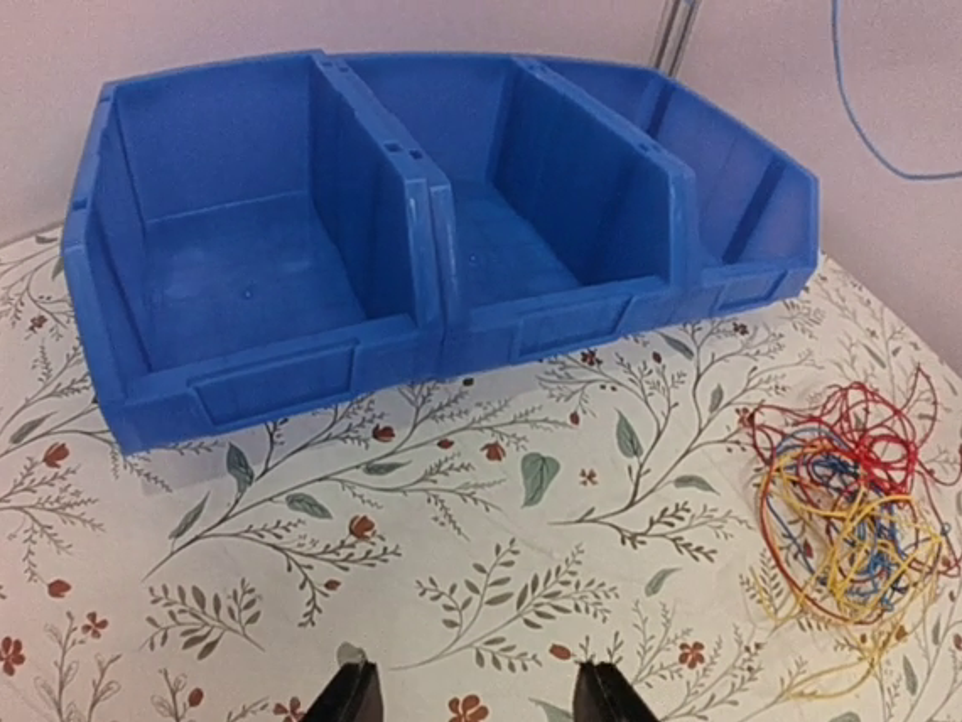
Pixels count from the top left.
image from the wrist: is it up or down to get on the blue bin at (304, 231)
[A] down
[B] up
[B] up
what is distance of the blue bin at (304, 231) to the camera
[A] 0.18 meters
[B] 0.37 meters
[B] 0.37 meters
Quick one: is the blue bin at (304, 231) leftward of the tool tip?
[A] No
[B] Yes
[B] Yes
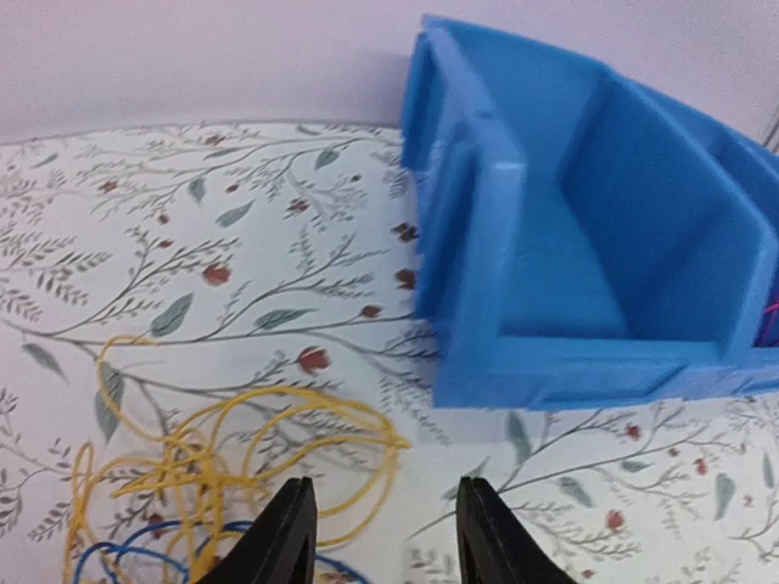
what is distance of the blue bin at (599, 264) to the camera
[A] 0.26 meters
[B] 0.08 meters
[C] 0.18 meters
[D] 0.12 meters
[A] 0.26 meters
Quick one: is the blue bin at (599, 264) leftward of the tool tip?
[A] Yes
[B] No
[B] No
